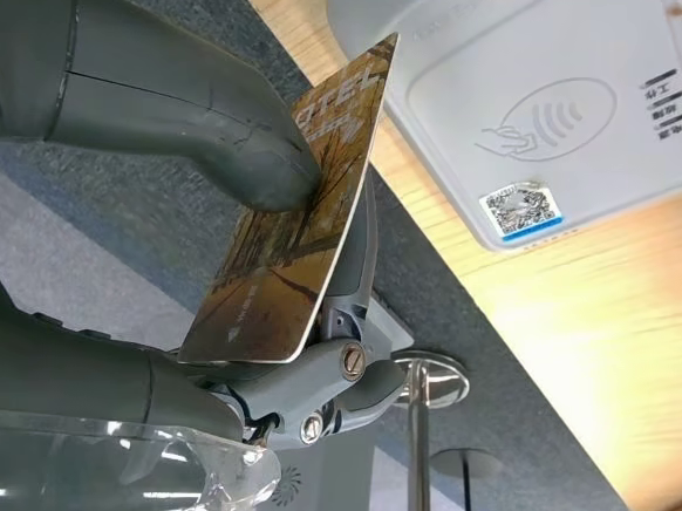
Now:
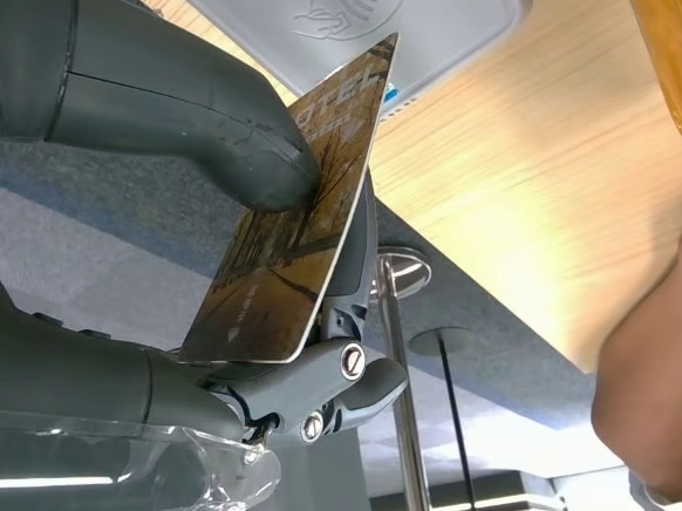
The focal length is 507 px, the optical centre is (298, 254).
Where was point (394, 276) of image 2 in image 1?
[428, 381]
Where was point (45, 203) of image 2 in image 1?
[104, 243]
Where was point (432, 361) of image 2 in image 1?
[453, 483]
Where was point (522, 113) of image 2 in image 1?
[669, 260]
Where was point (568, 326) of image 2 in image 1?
[656, 493]
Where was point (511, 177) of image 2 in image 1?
[638, 323]
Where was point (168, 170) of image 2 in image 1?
[227, 235]
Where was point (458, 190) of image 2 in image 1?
[576, 325]
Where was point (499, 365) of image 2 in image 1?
[524, 502]
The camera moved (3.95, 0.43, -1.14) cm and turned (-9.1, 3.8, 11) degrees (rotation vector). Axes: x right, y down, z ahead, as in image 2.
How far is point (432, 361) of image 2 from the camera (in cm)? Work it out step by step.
Match in image 1: (453, 483)
Lens distortion: small
Without the rotation = (453, 483) rotated by (9.1, -3.8, -11) degrees = (441, 361)
Disparity in x = 441 - 432 = 9 px, too small to triangulate
Depth by eye ≈ 250.6 cm
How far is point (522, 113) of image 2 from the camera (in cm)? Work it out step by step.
Match in image 1: (669, 260)
Lens distortion: small
Without the rotation = (669, 260) rotated by (9.1, -3.8, -11) degrees = (614, 114)
Disparity in x = 614 - 522 = 92 px
Pixels from centre = 614 - 298 = 316 px
Depth = (focal length * move right - pixels from centre * move ahead) / disparity = (507 * 3.95 - 316 * (-1.14)) / 92 = (2002.65 - (-360.24)) / 92 = 2362.89 / 92 = 25.7 cm
